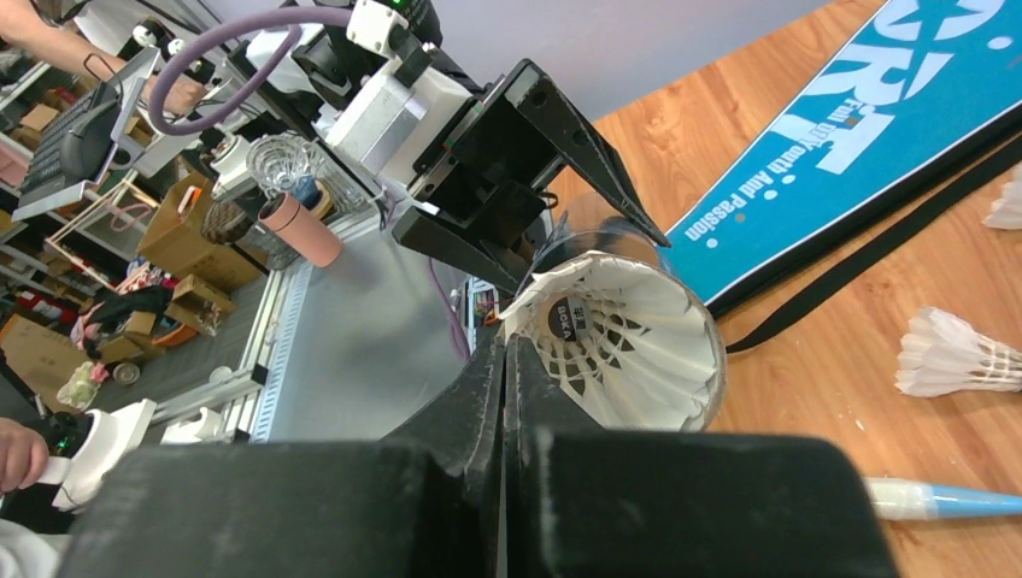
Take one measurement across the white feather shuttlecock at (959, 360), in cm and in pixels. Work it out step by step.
Real span ≈ 4.9 cm
Endpoints: (959, 318), (959, 390)
Span in pixels = 390 − 318 = 72 px
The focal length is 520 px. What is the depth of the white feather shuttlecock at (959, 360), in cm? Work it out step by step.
Distance from the camera = focal length × real span / span in pixels = 520 × 4.9 / 72 = 35.4 cm
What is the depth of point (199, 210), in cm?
277.8
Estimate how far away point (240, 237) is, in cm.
170.0
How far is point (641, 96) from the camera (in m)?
0.79
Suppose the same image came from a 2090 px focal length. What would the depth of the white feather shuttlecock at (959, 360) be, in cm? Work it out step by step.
Distance from the camera = focal length × real span / span in pixels = 2090 × 4.9 / 72 = 142.2 cm
